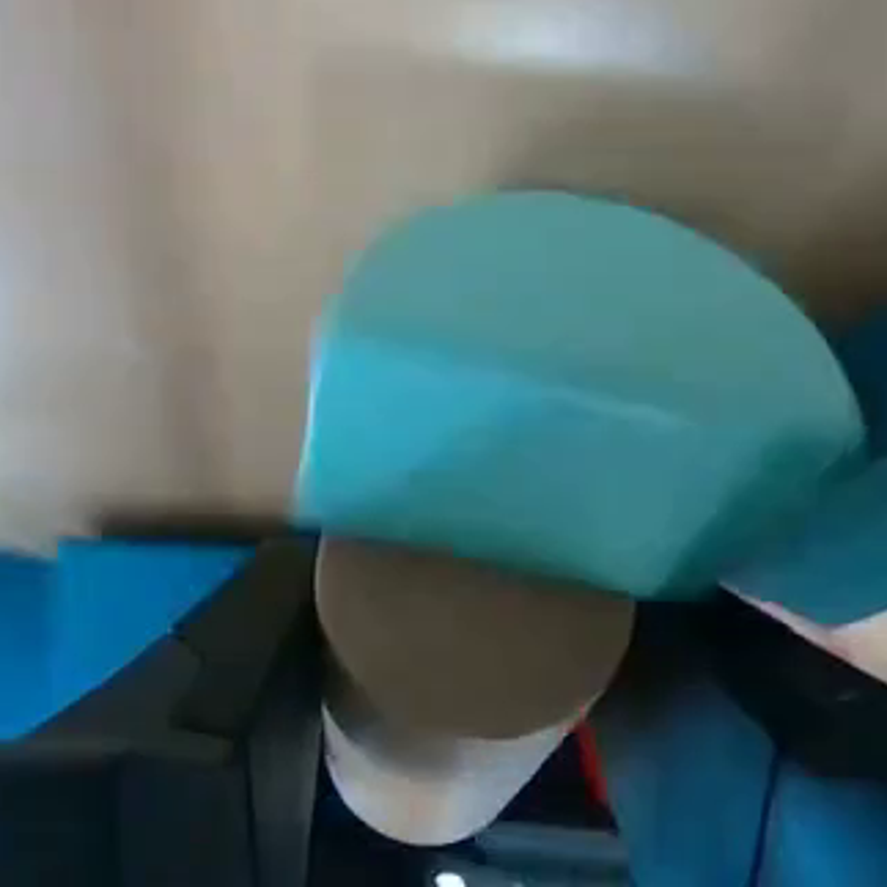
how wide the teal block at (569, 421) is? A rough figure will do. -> About 4 centimeters.
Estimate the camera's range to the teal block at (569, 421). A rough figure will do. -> That's 6 centimeters.
